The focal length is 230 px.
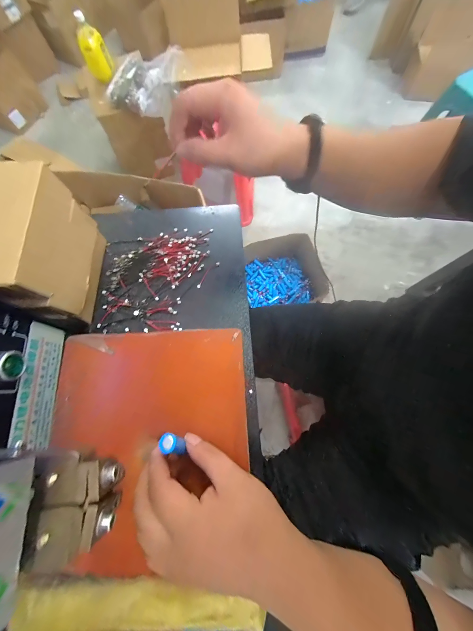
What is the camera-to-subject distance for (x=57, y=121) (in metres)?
1.486

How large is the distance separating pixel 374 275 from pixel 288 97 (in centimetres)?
134.7

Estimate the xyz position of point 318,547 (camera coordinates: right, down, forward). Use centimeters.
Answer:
(6.8, 19.2, 19.4)

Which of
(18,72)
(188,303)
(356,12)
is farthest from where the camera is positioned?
(356,12)

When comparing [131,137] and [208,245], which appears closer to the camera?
[208,245]

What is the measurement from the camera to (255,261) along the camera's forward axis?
1.049 m

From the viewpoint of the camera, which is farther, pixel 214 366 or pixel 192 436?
pixel 214 366

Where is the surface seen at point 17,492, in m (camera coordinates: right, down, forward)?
(-0.106, 0.086, 0.114)

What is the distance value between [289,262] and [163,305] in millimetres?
764

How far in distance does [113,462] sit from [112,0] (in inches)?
92.01

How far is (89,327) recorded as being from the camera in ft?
1.257

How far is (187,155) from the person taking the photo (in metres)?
0.235

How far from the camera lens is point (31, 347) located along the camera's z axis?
0.902ft

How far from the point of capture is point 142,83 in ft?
3.127

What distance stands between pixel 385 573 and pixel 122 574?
23.4 cm

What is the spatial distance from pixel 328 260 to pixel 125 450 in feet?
3.866

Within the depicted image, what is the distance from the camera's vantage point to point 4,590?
10.3 cm

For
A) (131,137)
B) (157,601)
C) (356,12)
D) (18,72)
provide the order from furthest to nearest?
1. (356,12)
2. (18,72)
3. (131,137)
4. (157,601)

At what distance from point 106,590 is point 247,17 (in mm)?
2022

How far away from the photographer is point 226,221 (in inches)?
17.29

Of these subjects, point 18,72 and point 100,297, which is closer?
point 100,297

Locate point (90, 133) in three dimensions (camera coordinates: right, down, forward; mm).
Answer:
(-943, -1171, 1516)

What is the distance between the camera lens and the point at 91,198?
0.951 metres
